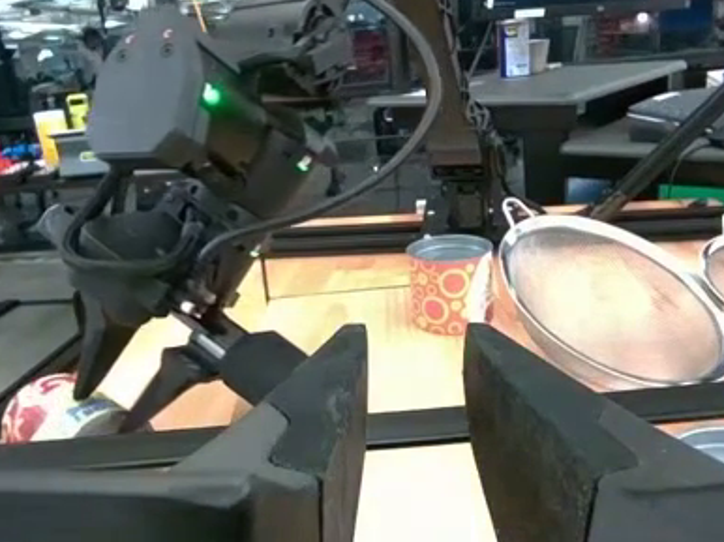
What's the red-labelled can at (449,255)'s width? That'd be about 0.057 m.
